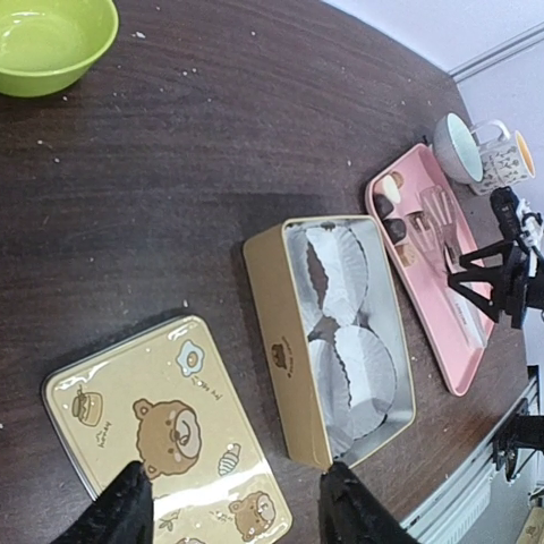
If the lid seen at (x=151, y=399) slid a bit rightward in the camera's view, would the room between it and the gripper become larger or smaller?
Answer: smaller
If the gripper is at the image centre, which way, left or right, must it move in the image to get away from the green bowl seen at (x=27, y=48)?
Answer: right
